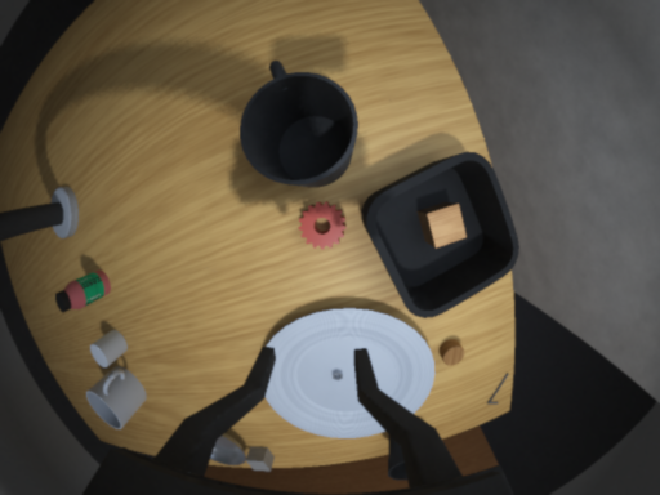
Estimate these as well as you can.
The bottle at 83,291 lies at a distance from the cylinder at 451,352 of about 51.5 centimeters.
Of the gear at 317,236 and the surface at 92,422, the one in front from the camera's view is the gear at 317,236.
Measured from the camera, the hex key at 495,392 is 31.7 centimeters away.
As far as I can tell, the surface at 473,29 is 40.0 centimeters from the camera.
The distance from the gear at 317,236 to the bin at 453,262 is 15.7 centimeters.
